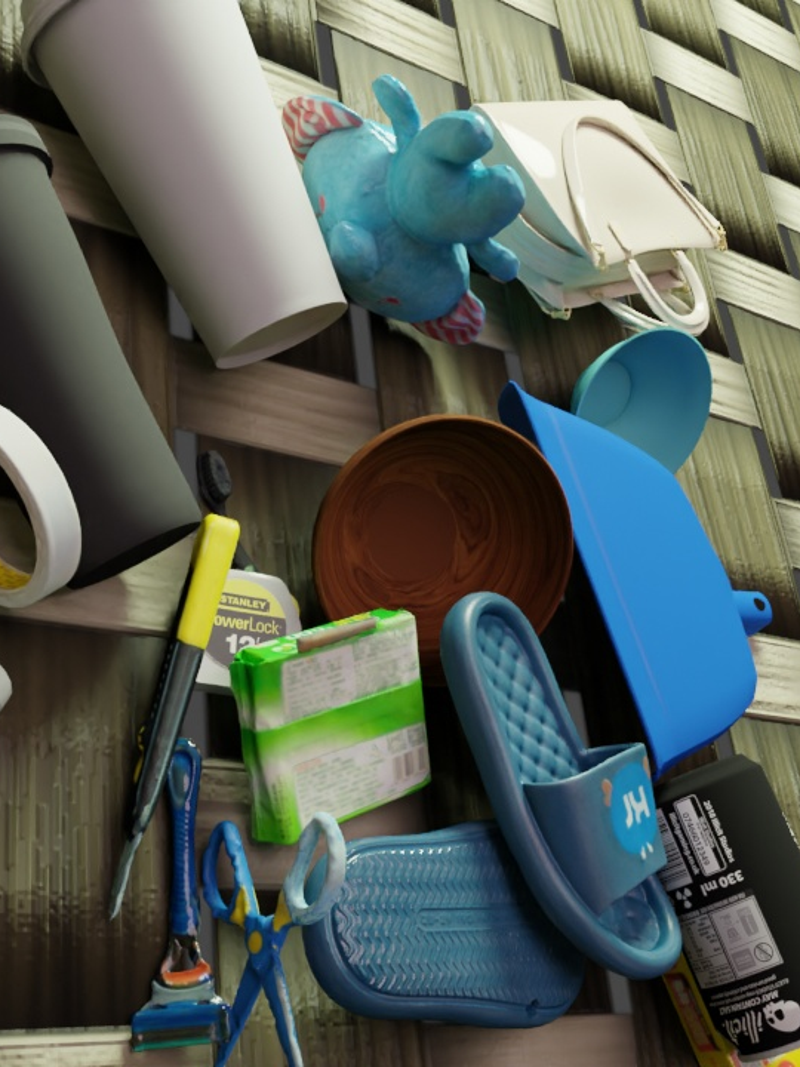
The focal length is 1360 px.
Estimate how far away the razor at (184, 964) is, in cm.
61.4
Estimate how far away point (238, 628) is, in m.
0.674
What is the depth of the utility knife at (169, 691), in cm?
63.0
